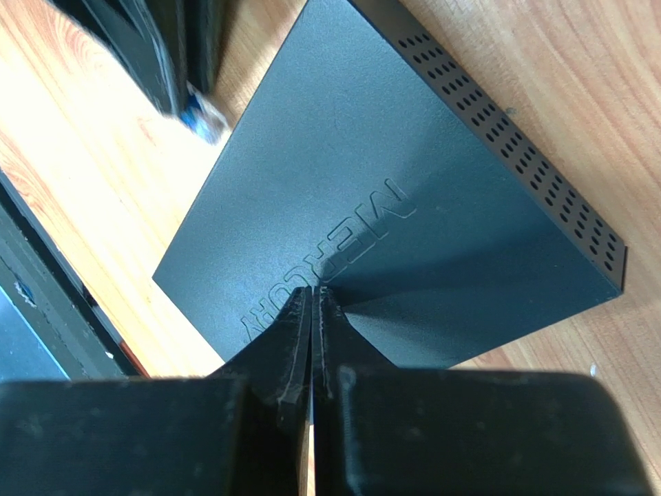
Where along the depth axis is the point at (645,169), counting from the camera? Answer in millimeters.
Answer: 108 millimeters
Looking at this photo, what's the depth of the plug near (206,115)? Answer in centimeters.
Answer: 17.6 centimeters
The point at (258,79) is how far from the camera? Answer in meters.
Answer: 0.154 meters
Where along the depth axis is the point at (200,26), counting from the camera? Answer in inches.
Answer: 5.5 inches
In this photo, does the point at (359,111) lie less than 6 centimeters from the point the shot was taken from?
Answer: no
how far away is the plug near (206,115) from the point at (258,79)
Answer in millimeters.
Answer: 33 millimeters
